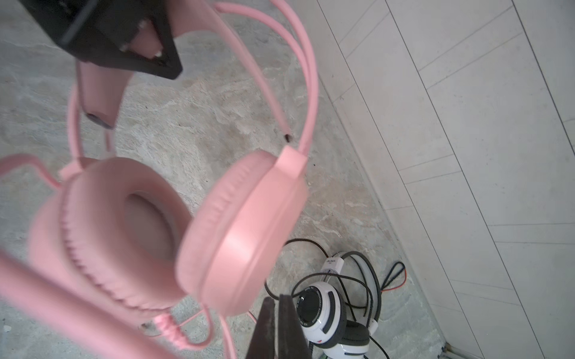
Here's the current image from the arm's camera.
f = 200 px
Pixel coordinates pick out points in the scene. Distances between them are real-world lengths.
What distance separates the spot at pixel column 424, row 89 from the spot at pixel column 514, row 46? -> Around 11.9 cm
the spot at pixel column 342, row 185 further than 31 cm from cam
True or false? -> True
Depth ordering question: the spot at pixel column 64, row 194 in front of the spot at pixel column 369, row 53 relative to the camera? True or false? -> True
